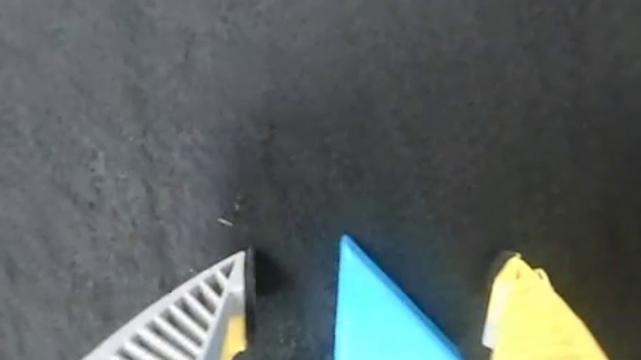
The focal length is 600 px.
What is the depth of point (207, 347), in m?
0.096
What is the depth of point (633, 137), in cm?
10.1
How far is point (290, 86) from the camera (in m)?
0.101
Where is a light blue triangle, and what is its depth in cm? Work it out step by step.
Pixel: (383, 352)
Opposite edges: (334, 349), (460, 356)
Apparent span = √((460 − 334)² + (356 − 349)²) = 126 px
True span ≈ 2.3 cm
Distance = focal length × true span / apparent span = 600 × 2.3 / 126 = 11.0 cm
